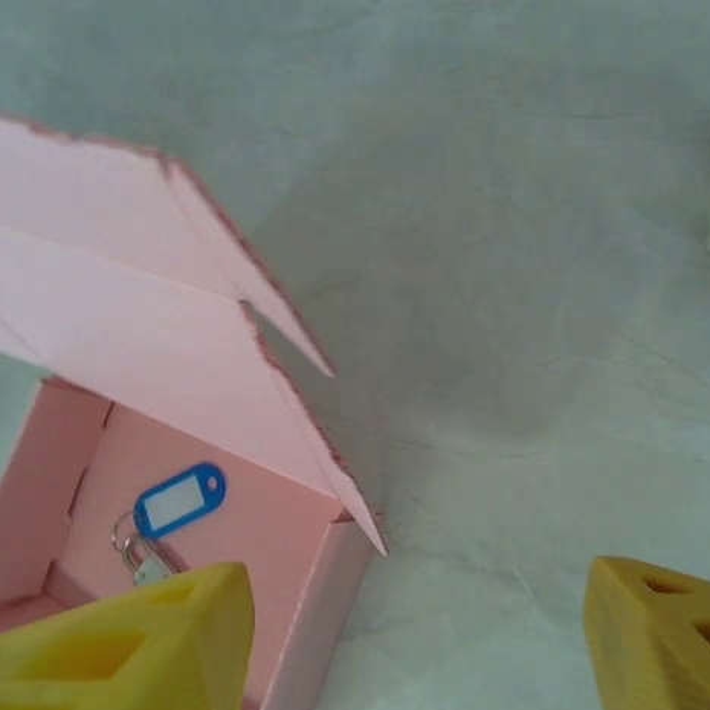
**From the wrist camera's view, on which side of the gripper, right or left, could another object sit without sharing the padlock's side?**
right

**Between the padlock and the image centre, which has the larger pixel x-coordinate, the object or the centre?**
the centre

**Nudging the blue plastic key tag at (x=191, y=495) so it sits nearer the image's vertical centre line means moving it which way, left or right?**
right

